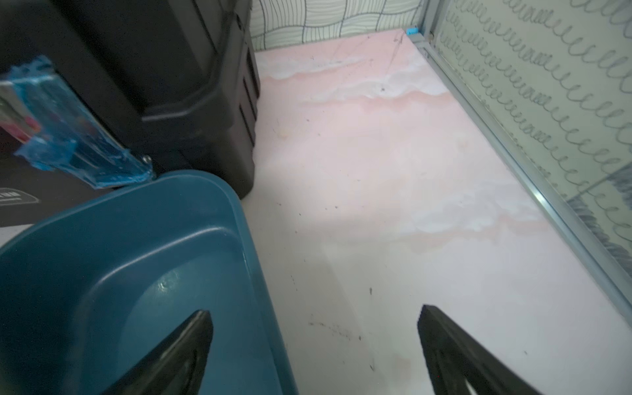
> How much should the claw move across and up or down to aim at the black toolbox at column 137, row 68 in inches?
3.3 inches to the left and 3.6 inches up in the tool frame.
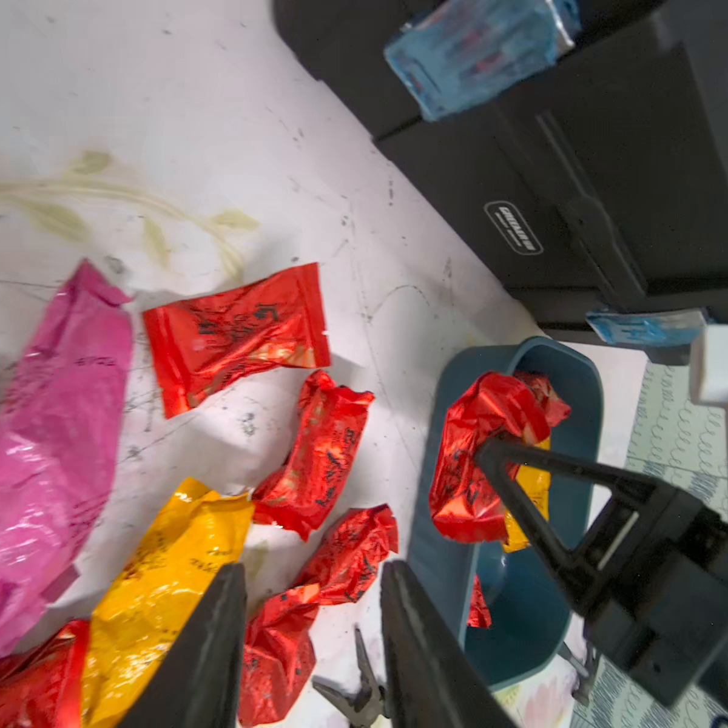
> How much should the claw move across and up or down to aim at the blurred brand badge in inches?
5.7 inches to the right and 1.2 inches up in the tool frame.
